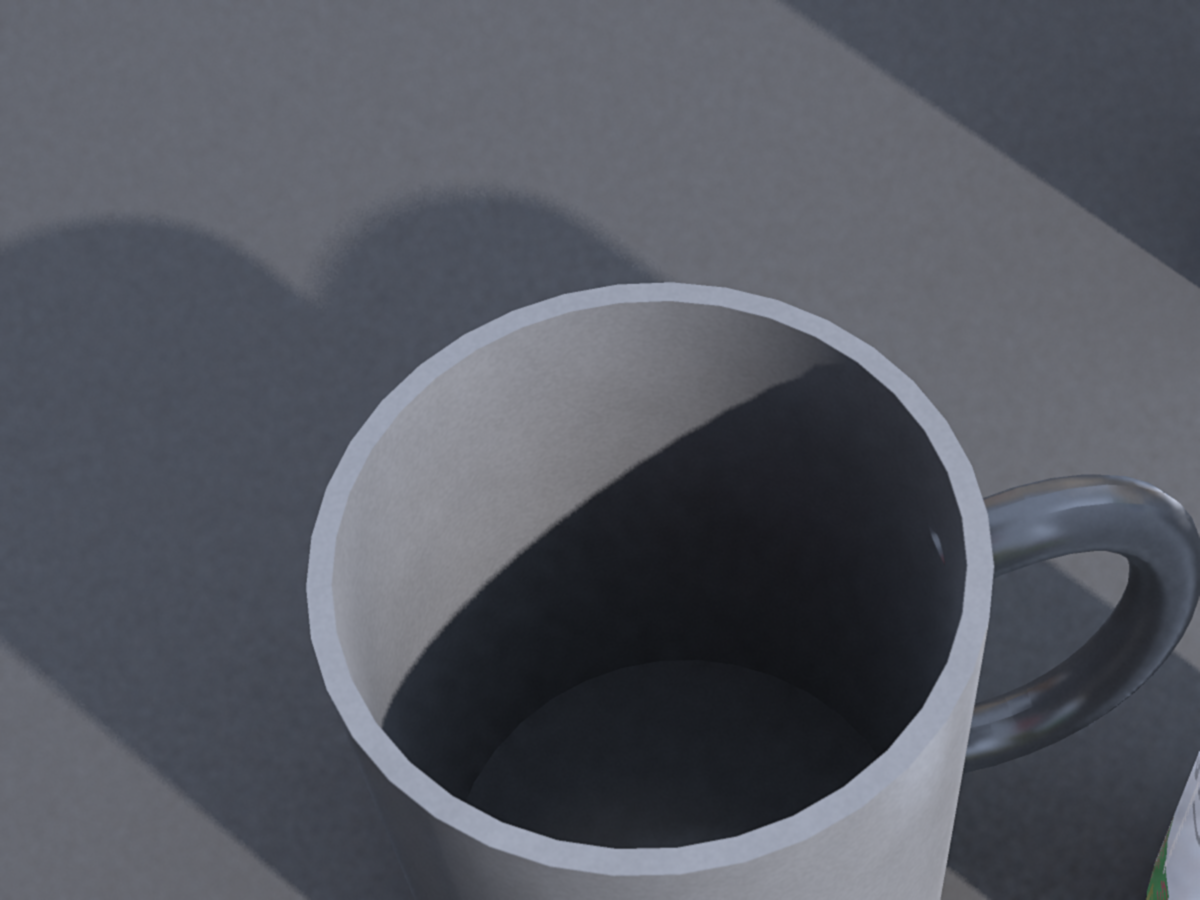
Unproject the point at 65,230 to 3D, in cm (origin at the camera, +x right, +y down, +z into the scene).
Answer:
(-10.8, -4.5, 40.5)

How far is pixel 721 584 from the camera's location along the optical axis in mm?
312

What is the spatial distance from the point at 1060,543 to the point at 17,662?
190mm

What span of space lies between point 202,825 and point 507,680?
5.8 cm

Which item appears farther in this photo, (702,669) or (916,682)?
(702,669)

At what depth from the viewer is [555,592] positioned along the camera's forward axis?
1.008 ft

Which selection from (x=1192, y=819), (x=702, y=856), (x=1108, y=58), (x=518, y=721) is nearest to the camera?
(x=702, y=856)

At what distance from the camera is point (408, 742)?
284mm

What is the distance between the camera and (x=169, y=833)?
0.329 metres

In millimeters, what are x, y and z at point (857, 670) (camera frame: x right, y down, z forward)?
(40, 34, 309)

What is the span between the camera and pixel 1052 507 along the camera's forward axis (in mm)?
247

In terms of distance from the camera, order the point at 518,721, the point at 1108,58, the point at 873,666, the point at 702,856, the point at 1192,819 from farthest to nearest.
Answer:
1. the point at 1108,58
2. the point at 518,721
3. the point at 873,666
4. the point at 1192,819
5. the point at 702,856

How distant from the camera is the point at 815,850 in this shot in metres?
0.216

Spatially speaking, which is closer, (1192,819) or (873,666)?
(1192,819)

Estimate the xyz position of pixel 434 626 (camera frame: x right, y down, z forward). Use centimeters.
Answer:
(-2.4, 2.5, 28.5)

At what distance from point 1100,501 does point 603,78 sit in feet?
0.649

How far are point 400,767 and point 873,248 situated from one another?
0.644 ft

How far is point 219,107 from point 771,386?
0.199 m

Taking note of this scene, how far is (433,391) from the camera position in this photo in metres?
0.251

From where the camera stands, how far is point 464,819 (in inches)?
8.52

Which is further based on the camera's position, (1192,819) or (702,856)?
(1192,819)

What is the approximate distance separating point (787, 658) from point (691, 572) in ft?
0.084

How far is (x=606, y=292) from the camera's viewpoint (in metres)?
0.256
